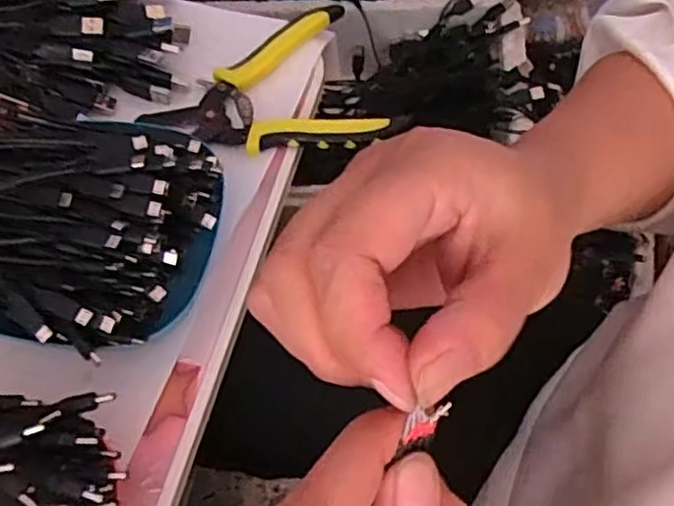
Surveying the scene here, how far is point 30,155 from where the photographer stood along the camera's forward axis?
371 millimetres

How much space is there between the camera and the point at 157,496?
351 mm

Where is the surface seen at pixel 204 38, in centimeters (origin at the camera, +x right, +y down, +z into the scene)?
(-9.3, -15.0, 49.2)

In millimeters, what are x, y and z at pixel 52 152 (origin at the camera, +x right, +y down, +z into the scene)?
(-148, -53, 369)

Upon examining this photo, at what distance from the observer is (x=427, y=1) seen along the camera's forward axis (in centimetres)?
78.6

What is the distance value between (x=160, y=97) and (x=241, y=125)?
0.195ft

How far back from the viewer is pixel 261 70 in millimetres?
469

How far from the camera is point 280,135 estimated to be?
0.441 metres

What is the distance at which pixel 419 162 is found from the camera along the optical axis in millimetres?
193

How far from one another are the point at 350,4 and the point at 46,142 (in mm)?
496

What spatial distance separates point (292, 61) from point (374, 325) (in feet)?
1.110

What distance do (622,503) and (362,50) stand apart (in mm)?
670

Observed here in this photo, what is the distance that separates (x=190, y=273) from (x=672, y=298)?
0.777 feet

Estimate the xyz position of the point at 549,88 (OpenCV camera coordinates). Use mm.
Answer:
(209, -162, 684)

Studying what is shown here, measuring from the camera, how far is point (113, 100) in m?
0.462

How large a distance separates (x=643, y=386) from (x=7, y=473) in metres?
0.249

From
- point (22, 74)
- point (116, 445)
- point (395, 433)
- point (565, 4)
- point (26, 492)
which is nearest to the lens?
point (395, 433)

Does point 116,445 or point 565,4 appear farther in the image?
point 565,4

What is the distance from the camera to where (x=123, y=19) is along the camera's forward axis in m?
0.468

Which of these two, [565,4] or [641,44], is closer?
[641,44]

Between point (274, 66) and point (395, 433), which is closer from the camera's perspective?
point (395, 433)

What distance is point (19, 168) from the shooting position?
0.365 metres

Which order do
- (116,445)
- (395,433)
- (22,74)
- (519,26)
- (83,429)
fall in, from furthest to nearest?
1. (519,26)
2. (22,74)
3. (116,445)
4. (83,429)
5. (395,433)
